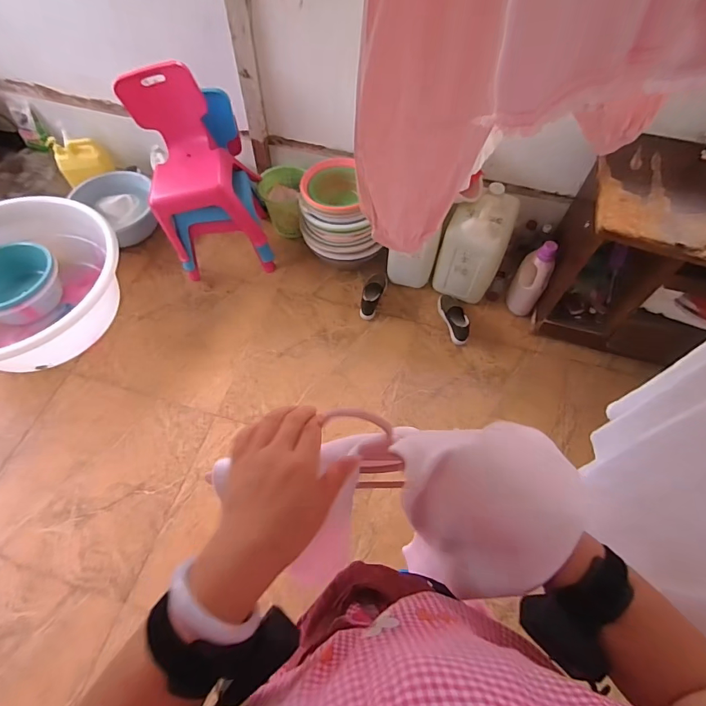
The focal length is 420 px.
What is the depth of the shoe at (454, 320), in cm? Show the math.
Opposite edges: (442, 295), (464, 344)
Actual size across the line of sight ≈ 21.8 cm
Size in the image = √((464 − 442)² + (344 − 295)²) = 54 px
Depth = focal length × actual size ÷ size in the image = 420 × 21.8 ÷ 54 = 169.6 cm
